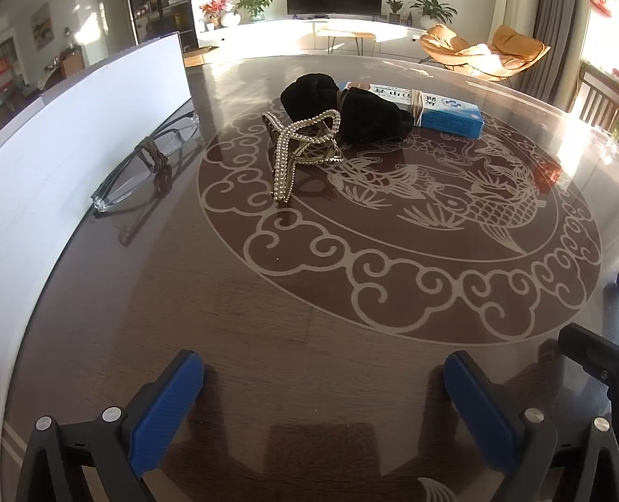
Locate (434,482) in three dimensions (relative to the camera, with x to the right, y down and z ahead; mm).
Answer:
(48, 89, 76)

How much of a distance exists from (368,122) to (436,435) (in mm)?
194

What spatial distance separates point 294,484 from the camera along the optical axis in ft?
0.27

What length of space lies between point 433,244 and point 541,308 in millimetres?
76

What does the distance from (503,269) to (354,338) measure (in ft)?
0.32

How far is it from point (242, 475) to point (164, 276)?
10.9cm

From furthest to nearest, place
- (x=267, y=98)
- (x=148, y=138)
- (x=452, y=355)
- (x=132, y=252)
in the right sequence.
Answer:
(x=267, y=98) > (x=148, y=138) > (x=132, y=252) > (x=452, y=355)

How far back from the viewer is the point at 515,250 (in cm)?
14.6

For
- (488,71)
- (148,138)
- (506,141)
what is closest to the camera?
(148,138)

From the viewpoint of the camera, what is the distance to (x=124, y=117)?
0.21 meters

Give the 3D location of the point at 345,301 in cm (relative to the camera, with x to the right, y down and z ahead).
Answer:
(1.6, 2.3, 13.1)

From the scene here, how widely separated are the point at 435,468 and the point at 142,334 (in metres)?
0.15

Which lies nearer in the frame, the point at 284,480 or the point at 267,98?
the point at 284,480

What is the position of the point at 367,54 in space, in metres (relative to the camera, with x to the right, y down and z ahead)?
(0.506, -1.822, 2.139)

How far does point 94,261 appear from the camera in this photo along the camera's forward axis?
0.503 ft

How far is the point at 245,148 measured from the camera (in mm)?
221

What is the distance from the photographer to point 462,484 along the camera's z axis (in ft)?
0.24

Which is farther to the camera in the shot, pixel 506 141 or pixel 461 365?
pixel 506 141

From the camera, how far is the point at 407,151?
0.697 feet

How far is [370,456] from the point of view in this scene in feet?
0.28

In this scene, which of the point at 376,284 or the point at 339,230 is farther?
the point at 339,230

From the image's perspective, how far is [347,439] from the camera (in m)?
0.09

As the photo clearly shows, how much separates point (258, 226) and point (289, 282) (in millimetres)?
44
